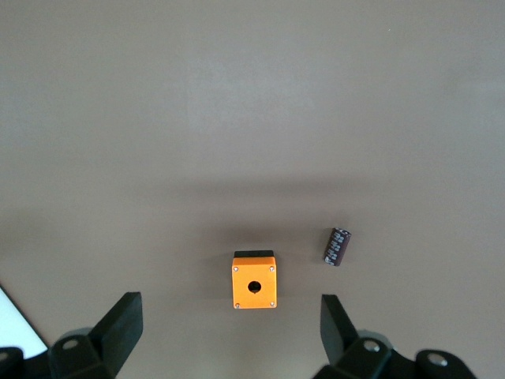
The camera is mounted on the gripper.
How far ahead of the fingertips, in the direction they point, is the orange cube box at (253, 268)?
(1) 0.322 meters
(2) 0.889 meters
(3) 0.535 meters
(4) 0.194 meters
1

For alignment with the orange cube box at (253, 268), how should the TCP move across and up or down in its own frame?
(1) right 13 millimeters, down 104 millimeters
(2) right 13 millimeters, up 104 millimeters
1

